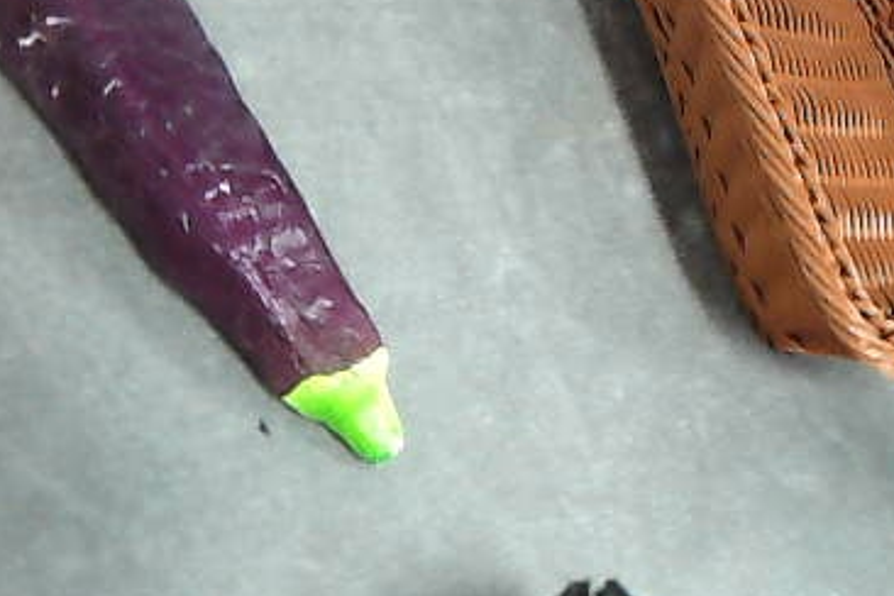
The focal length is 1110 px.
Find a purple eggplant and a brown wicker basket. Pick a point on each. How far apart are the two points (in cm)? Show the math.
Purple eggplant: at (162, 123), depth ~ 25.0 cm
Brown wicker basket: at (868, 98), depth ~ 48.4 cm
Gap in the image plane ~ 22.7 cm
Depth gap = 48.4 - 25.0 = 23.4 cm
Straight-line distance = sqrt(gap in the image plane**2 + depth gap**2) = sqrt(22.7**2 + 23.4**2) = 32.6 cm
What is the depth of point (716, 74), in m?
0.377
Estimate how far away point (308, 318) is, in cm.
26.2
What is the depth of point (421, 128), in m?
0.335
